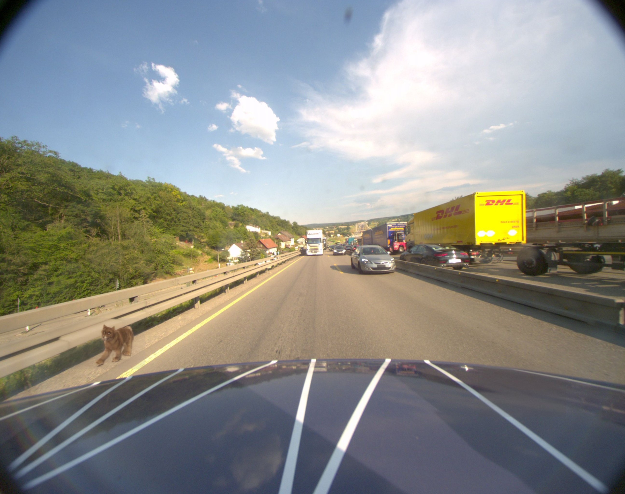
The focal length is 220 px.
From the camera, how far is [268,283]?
10.2m

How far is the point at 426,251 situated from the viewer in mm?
11939

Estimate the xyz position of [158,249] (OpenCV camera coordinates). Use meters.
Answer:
(-35.46, 0.56, 51.12)

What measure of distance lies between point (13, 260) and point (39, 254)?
2150 millimetres

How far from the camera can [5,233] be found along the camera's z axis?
30934 mm

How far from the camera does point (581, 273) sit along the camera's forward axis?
338 inches

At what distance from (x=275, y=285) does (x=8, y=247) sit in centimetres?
4040

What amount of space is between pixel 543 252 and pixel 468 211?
4.31 m

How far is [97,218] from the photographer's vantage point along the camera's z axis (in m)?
48.8

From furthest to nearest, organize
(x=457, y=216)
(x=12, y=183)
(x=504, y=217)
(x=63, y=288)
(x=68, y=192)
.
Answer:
(x=68, y=192), (x=12, y=183), (x=63, y=288), (x=457, y=216), (x=504, y=217)

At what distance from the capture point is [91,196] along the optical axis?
45.8 m

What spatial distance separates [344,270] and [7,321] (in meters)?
41.8

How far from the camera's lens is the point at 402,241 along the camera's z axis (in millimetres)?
26158

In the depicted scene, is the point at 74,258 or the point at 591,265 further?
the point at 74,258

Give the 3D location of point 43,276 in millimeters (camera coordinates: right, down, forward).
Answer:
(-35861, 3911, 29658)

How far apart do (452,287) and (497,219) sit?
272 inches

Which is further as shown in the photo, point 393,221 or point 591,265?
point 393,221

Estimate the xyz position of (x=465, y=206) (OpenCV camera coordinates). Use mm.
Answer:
(8515, -2237, 12161)

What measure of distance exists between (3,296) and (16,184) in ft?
68.3

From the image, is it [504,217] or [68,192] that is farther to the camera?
[68,192]

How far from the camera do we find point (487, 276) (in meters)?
9.50

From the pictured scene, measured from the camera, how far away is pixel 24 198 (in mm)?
37889

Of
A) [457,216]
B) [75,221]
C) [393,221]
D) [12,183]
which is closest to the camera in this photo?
[457,216]
